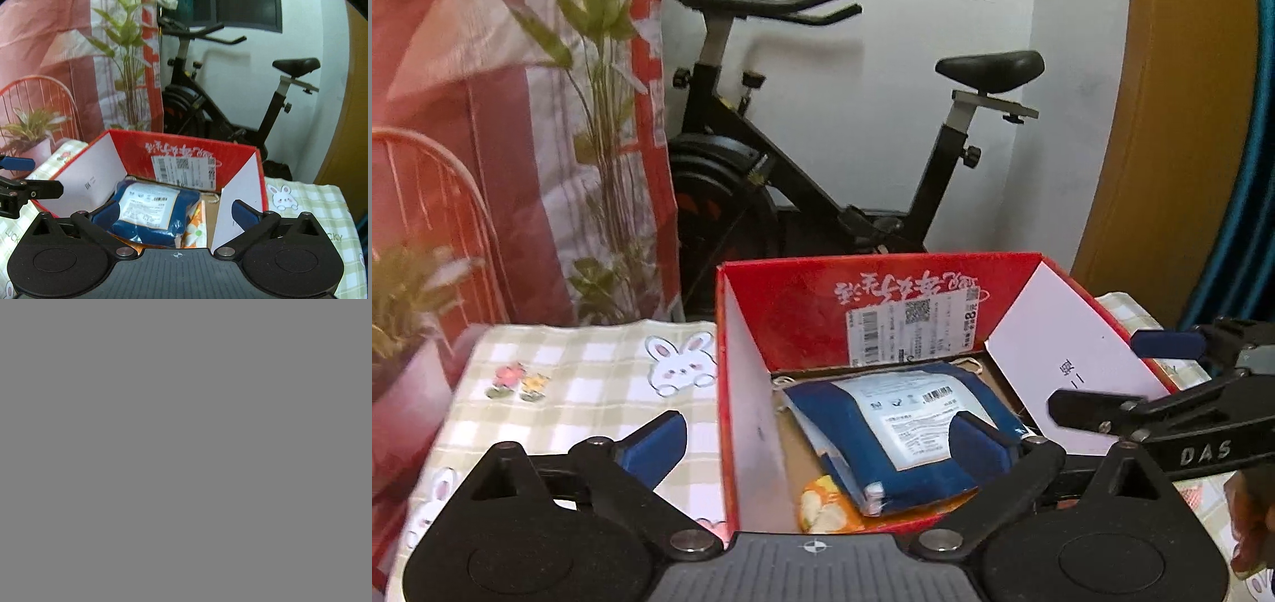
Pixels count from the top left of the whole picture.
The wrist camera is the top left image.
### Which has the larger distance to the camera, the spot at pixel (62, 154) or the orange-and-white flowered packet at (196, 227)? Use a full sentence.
Between the spot at pixel (62, 154) and the orange-and-white flowered packet at (196, 227), the object deeper in the scene is the spot at pixel (62, 154).

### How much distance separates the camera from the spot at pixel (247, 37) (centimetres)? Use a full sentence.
From the lens, the spot at pixel (247, 37) is about 81.3 centimetres away.

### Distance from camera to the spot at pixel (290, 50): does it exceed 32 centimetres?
Yes

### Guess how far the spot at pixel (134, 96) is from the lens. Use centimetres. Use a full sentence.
In camera coordinates, the spot at pixel (134, 96) has a depth of 80.1 centimetres.

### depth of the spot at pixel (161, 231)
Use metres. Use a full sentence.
The range from the camera to the spot at pixel (161, 231) is 0.227 metres.

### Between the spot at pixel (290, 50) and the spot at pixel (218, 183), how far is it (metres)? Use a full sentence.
Measured point to point, the spot at pixel (218, 183) and the spot at pixel (290, 50) are 0.995 metres apart.

